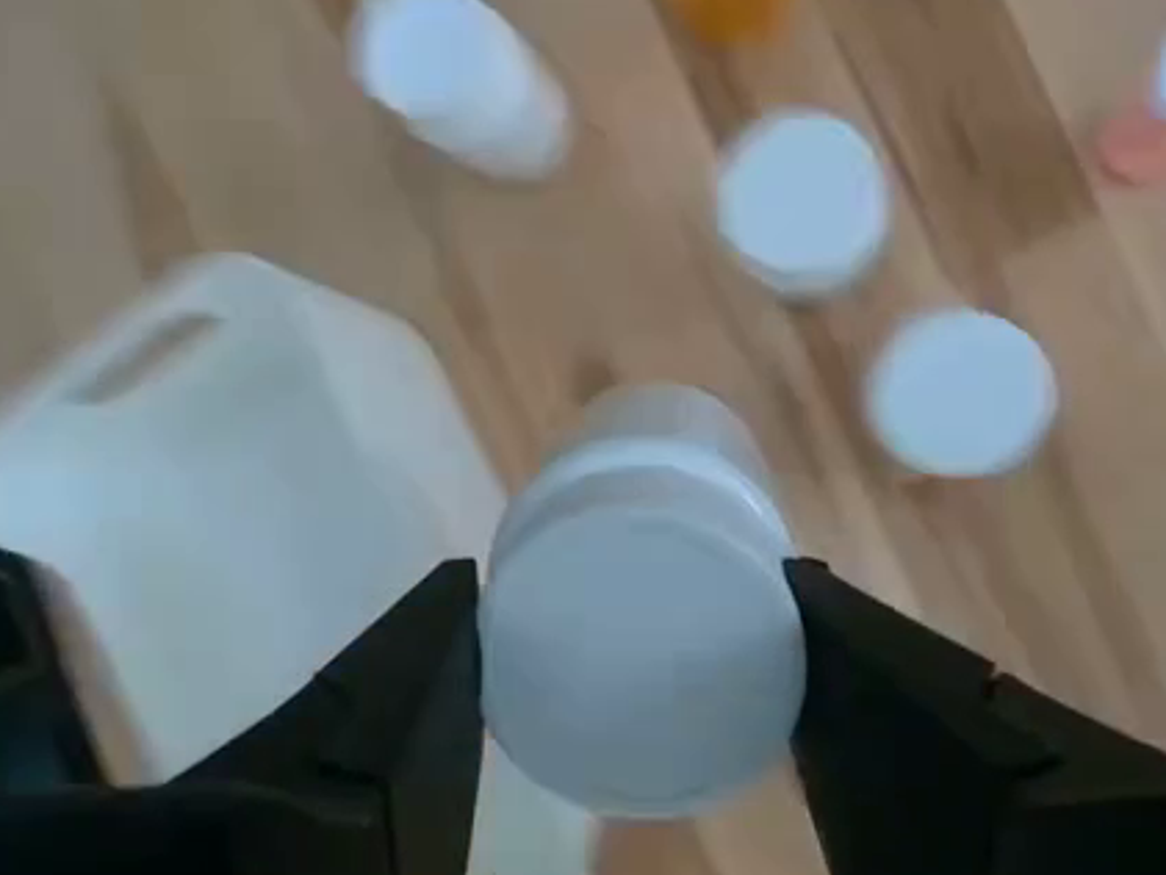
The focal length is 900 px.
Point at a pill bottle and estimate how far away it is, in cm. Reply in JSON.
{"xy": [643, 593], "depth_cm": 9.2}
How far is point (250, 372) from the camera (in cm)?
32.2
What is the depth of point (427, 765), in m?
0.072
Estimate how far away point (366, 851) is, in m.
0.058
